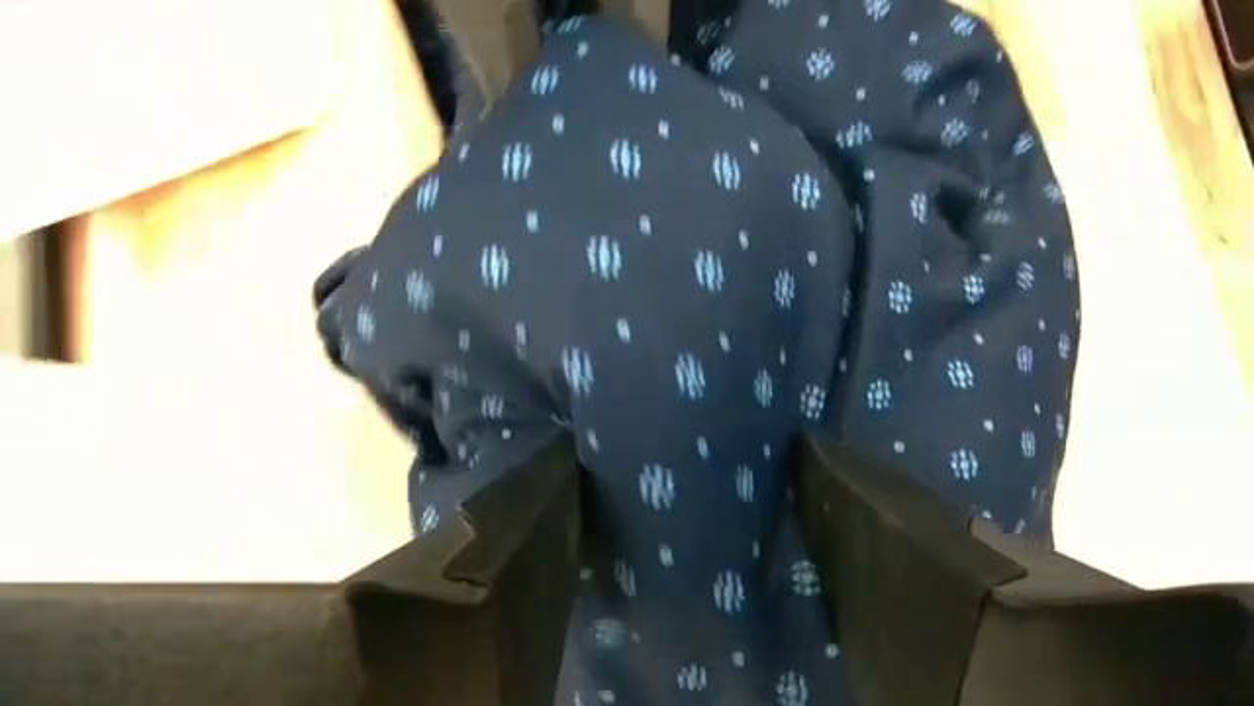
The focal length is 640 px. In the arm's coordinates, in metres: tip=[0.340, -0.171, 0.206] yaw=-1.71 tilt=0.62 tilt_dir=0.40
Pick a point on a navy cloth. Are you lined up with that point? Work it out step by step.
Navy cloth: at (684, 530)
Spot straight below the gripper: (691, 470)
Gap right in the image ~ 0.001 m
Gap up in the image ~ -0.009 m
Image right, in the arm's axes = (cos(yaw), sin(yaw)) = (cos(-1.71), sin(-1.71)) = (-0.139, -0.990)
Image up, in the arm's axes = (-sin(yaw), cos(yaw)) = (0.990, -0.139)
Move = gap right * image right + gap up * image up = 0.001 * (-0.139, -0.990) + (-0.009) * (0.990, -0.139) = (-0.009, 0.000) m
New position = tip + move = (0.340, -0.171) + (-0.009, 0.000) = (0.331, -0.171) m
Distance to move = sqrt((-0.009)**2 + 0.000**2) = 0.009 m
Lined up (within 0.02 m)? 0.009 < 0.02, so yes
